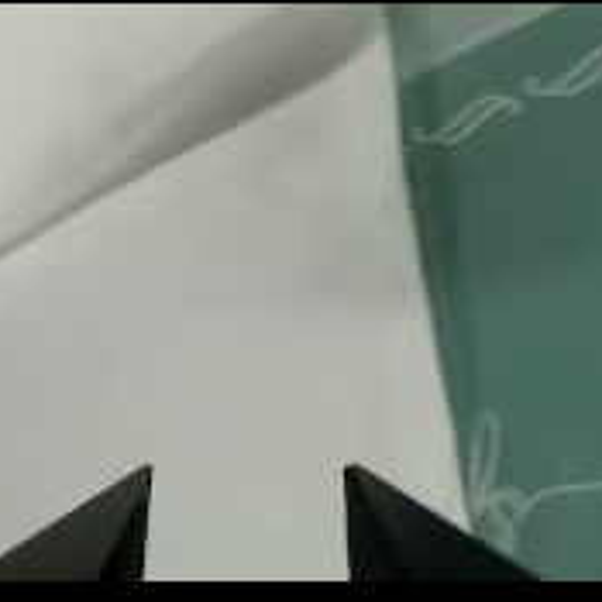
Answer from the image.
In camera coordinates, pixel (452, 531) has a depth of 6.1 inches.
From the camera's viewpoint, the farther of pixel (400, 552) and pixel (476, 91) is pixel (476, 91).
Out of pixel (94, 559) and pixel (503, 259), closest to the camera is pixel (94, 559).
The 3D distance between pixel (500, 559) and pixel (94, 559) comes to 2.9 inches.
The picture puts pixel (500, 559) at a depth of 5.7 inches.
The estimated depth of pixel (146, 500) from the camera is 7.0 inches.
